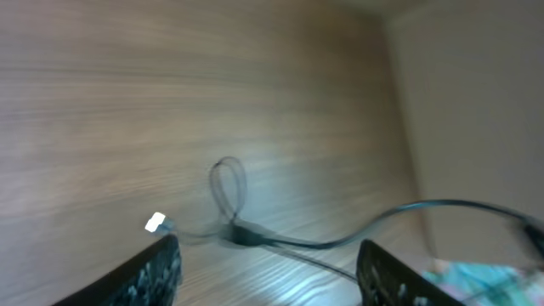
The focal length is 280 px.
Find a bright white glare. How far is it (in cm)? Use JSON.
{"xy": [155, 221], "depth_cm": 36.5}
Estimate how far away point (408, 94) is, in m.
0.88
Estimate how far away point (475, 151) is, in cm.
76.6
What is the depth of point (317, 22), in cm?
66.4
